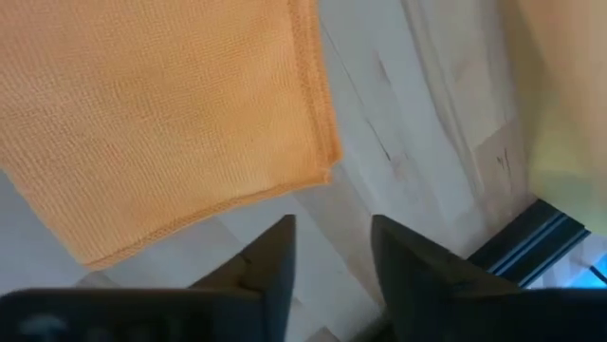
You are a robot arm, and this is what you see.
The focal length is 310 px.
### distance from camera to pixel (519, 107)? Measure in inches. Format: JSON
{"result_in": 9.2}

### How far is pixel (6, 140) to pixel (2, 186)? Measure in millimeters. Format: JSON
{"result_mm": 22}

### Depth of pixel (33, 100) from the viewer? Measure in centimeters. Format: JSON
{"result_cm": 12.8}

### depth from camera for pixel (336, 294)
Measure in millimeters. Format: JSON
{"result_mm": 241}

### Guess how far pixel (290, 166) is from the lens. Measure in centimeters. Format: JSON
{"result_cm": 18.0}

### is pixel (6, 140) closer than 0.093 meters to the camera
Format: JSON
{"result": false}

